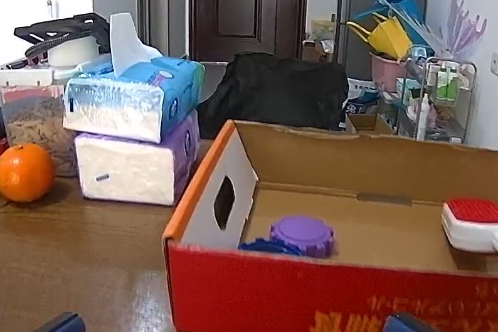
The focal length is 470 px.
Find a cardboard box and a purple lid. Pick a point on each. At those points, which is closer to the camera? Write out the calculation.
Cardboard box: at (379, 191), depth: about 45.9 cm
Purple lid: at (309, 233), depth: about 36.8 cm
Comparison: 36.8 < 45.9
Answer: purple lid
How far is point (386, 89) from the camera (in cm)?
249.0
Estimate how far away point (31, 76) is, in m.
0.43
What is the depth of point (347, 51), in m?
2.82
